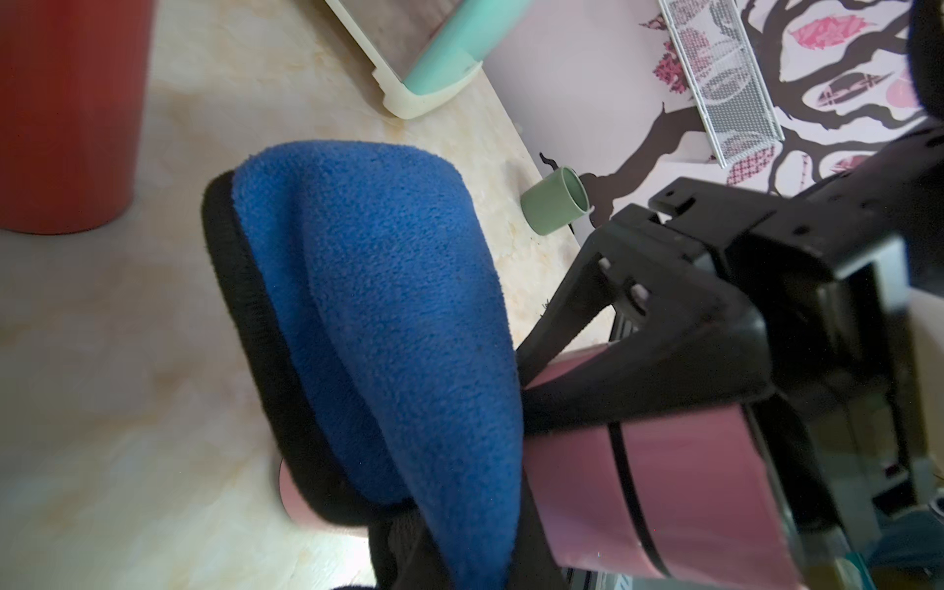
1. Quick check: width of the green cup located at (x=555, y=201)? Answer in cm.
7.5
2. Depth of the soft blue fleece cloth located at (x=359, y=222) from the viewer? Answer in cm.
7.8
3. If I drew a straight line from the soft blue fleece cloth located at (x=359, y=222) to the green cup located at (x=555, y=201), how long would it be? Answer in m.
0.451
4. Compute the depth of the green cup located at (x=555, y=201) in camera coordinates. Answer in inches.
19.4
